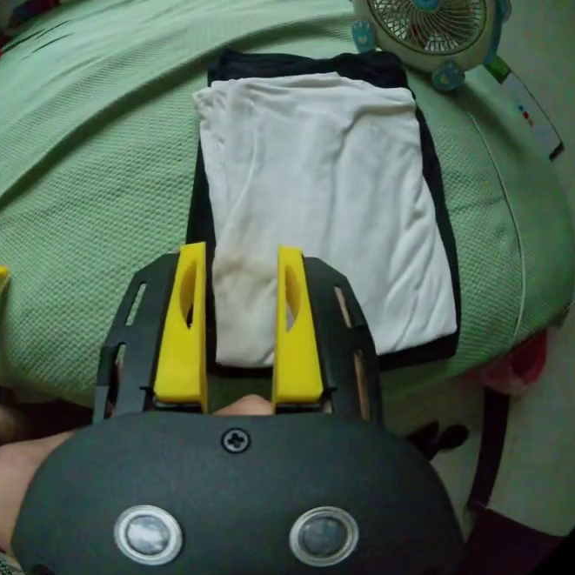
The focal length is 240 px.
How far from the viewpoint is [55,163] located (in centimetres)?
22.0

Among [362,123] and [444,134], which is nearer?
[362,123]

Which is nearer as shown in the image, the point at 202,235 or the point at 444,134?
the point at 202,235

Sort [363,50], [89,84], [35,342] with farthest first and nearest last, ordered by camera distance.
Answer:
[363,50], [89,84], [35,342]

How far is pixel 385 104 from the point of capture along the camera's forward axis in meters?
0.26

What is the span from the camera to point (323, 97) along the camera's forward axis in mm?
257

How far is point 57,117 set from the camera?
232 millimetres

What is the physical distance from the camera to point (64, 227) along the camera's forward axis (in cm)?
21.7

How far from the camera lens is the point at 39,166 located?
0.21 metres

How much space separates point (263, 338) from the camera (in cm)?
21.0

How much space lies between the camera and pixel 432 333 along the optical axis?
25.6 centimetres

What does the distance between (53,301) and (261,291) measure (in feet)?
0.81

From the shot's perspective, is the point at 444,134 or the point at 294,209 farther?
the point at 444,134

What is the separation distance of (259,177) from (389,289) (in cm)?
18.1

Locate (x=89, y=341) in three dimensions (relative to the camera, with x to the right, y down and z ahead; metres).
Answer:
(-0.206, 0.065, 0.201)

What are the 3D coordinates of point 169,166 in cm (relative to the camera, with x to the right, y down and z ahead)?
(-13.8, -14.3, 24.2)

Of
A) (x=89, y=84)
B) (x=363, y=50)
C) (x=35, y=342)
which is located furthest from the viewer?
(x=363, y=50)

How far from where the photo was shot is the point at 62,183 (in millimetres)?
220

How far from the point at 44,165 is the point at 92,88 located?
0.19 meters

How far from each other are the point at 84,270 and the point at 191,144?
7.84 inches

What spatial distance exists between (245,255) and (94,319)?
0.583 ft

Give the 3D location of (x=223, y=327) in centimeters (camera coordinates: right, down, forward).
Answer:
(-5.5, 3.5, 20.6)

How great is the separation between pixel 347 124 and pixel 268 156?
11.3 centimetres
